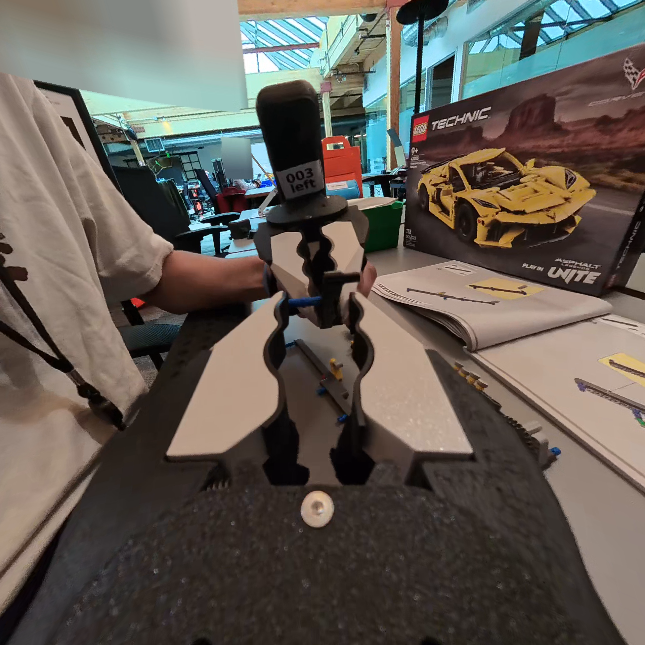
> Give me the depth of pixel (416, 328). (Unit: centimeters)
About 34.9 centimeters
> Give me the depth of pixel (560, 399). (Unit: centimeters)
About 22.3 centimeters
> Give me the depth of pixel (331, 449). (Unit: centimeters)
About 21.2 centimeters
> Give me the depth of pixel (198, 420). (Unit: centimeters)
About 7.0 centimeters
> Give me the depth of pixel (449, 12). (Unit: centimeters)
About 463.4 centimeters
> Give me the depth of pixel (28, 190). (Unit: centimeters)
About 21.9 centimeters
